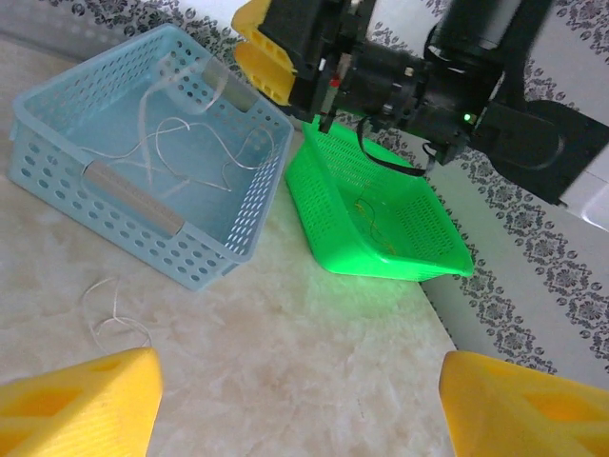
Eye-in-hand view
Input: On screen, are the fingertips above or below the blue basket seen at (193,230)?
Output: below
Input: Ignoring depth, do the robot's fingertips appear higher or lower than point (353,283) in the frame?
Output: lower
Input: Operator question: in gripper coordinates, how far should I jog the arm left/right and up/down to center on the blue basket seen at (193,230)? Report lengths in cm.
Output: 8.6 centimeters to the left, 5.9 centimeters down
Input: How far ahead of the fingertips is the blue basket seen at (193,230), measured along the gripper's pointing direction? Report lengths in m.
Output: approx. 0.201 meters
